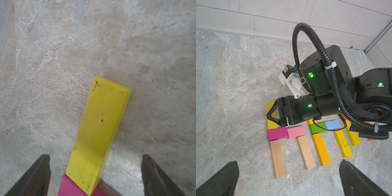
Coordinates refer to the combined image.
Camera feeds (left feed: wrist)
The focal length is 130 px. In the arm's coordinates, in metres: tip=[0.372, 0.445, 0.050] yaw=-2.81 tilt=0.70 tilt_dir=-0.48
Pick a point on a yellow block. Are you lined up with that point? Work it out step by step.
Yellow block: pixel (100, 122)
Going straight down, the gripper lands at: (102, 152)
Gap right in the picture ~ -0.001 m
Gap up in the picture ~ 0.022 m
Picture right, in the arm's axes = (cos(yaw), sin(yaw)) = (cos(-2.81), sin(-2.81)) = (-0.946, -0.326)
Picture up, in the arm's axes = (-sin(yaw), cos(yaw)) = (0.326, -0.946)
Move = gap right * picture right + gap up * picture up = -0.001 * (-0.946, -0.326) + 0.022 * (0.326, -0.946) = (0.008, -0.020) m
Target = tip + move = (0.372, 0.445) + (0.008, -0.020) = (0.380, 0.425) m
Distance to move = sqrt(0.008**2 + (-0.020)**2) = 0.022 m
Lined up (within 0.02 m)? 0.022 >= 0.02, so no
